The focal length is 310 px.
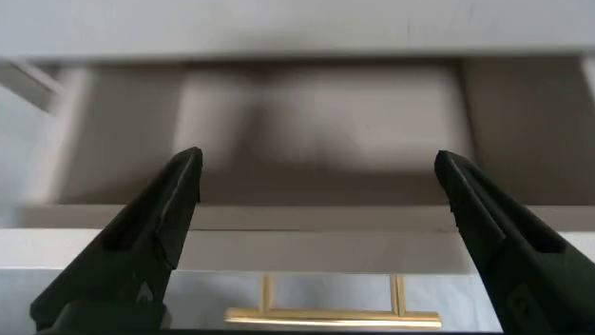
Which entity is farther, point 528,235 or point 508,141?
point 508,141

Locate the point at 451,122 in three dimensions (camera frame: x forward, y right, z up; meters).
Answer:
(0.354, 0.177, 0.052)

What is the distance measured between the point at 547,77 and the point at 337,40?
184 mm

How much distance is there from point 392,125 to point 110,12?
11.33 inches

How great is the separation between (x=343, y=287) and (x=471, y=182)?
8.61 inches

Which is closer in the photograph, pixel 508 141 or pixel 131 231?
pixel 131 231

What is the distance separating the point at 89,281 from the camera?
0.067m

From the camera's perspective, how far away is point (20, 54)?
0.171 metres

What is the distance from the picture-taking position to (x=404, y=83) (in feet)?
1.235

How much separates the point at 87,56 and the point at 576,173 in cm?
31.1

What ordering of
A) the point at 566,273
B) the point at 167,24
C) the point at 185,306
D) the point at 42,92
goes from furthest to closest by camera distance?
the point at 185,306, the point at 42,92, the point at 167,24, the point at 566,273

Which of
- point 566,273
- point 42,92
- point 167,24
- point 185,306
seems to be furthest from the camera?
point 185,306

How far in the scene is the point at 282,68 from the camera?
0.390m

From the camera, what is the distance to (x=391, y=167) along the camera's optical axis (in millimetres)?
335

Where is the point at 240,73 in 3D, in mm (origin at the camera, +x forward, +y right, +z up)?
(383, -70, 116)

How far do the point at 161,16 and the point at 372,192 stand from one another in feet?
0.819

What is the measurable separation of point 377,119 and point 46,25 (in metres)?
0.300

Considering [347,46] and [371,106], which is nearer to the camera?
[347,46]

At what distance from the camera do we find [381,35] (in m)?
0.158

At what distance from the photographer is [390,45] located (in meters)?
0.164

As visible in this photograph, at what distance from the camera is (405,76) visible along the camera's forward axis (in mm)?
380

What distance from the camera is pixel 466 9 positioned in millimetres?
147

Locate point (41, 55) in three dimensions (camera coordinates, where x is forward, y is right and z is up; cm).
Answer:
(17.2, -14.3, 6.2)
